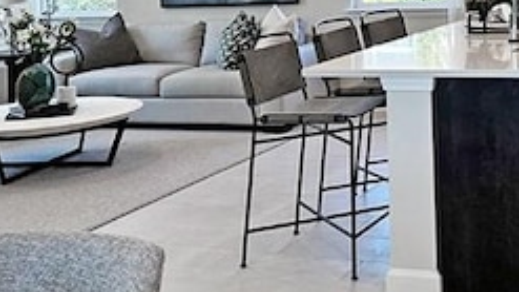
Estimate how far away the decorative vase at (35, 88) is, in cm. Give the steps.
Opposite edges: (36, 62), (36, 110)
True size ≈ 29.4 cm
Size in the image = 110 - 62 = 48 px
Focal length ≈ 990 px
Distance from the camera = focal length * true size / size in the image = 990 * 29.4 / 48 = 606.4 cm
